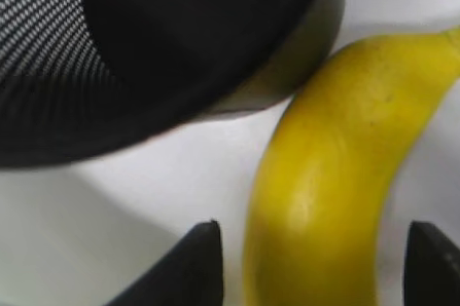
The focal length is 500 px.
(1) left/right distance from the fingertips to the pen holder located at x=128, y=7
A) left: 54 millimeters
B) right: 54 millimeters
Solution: A
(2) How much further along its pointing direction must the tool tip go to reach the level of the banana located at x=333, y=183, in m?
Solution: 0.009 meters
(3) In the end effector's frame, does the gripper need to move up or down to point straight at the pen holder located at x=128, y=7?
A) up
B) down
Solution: A
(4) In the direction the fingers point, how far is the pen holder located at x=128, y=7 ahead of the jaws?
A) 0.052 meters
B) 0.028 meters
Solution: A
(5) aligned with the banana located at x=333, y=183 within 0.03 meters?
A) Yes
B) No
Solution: A
